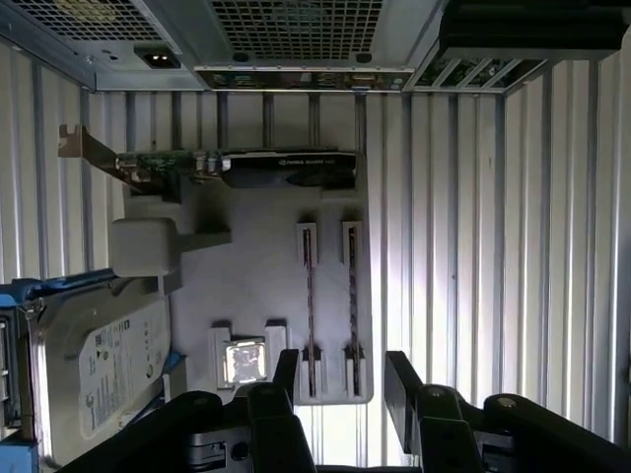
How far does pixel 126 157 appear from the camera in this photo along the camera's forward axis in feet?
0.817

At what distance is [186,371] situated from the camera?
0.332 meters

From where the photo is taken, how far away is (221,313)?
1.084 ft

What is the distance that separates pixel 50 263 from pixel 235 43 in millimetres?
250

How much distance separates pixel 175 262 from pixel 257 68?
0.153 metres

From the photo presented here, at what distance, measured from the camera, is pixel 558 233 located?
13.14 inches

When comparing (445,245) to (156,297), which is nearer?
(156,297)

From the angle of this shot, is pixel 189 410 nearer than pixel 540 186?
Yes

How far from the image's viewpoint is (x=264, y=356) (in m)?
0.327

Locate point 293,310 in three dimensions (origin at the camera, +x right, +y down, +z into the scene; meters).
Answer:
(-0.019, 0.059, 0.330)

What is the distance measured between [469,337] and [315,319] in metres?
0.136

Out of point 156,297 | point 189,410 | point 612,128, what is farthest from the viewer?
point 612,128

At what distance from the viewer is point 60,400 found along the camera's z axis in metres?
0.197

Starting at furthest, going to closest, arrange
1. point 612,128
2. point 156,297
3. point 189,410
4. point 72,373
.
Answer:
point 612,128 → point 156,297 → point 72,373 → point 189,410

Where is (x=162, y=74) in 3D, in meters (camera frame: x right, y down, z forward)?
(-0.126, -0.136, 0.316)

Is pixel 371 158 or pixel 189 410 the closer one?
pixel 189 410

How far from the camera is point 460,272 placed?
335 millimetres

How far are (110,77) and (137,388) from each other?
9.73 inches

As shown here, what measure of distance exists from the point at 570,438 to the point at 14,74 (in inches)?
17.24

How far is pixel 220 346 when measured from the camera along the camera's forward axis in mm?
324

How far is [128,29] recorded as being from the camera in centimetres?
24.8

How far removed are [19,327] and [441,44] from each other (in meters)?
0.254

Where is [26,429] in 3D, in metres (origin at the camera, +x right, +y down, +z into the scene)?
(-0.140, 0.091, 0.186)
